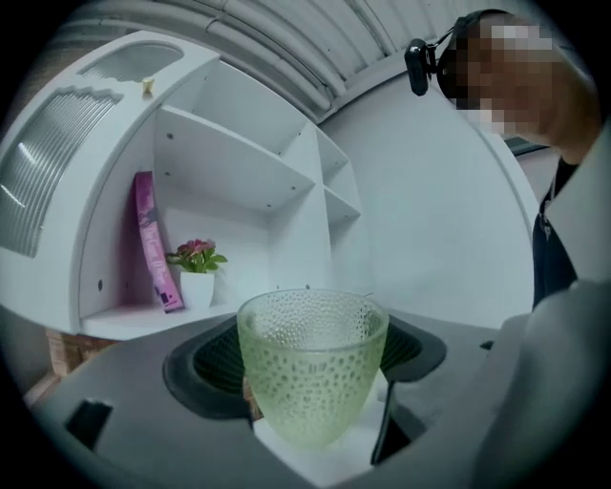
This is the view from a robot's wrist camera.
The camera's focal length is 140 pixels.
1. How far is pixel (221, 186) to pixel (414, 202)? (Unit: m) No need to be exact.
It comes to 0.79 meters.
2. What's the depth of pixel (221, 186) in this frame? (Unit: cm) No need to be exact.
About 35 centimeters.
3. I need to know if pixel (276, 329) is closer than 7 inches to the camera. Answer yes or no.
Yes.
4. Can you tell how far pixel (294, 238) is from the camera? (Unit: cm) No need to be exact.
41 centimeters from the camera.
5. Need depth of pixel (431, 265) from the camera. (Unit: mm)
It's about 506 millimeters away.
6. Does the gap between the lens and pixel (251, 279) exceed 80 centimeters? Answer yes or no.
No.
